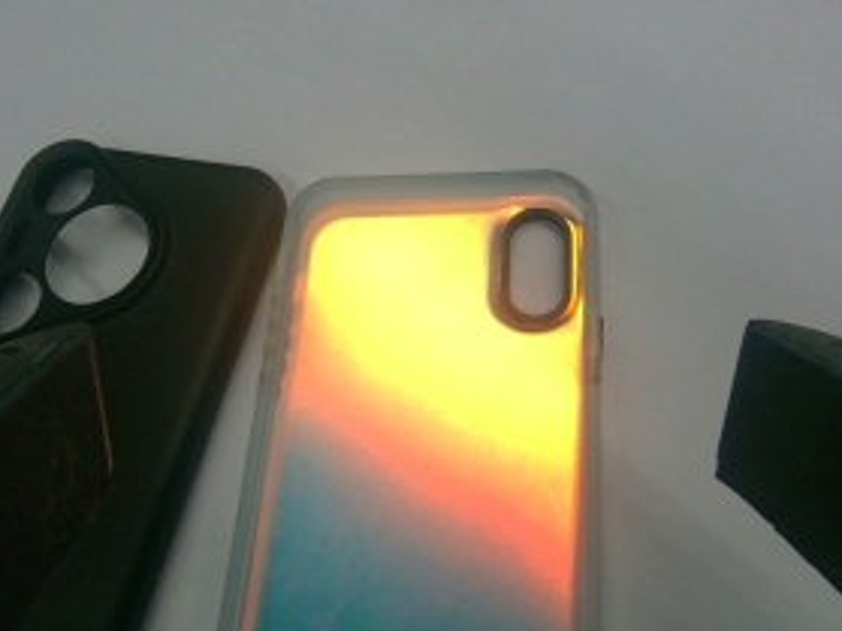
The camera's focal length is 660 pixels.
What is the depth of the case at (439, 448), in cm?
14.8
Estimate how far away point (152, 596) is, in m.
0.143
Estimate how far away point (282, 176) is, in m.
0.181
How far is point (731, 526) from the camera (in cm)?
13.0
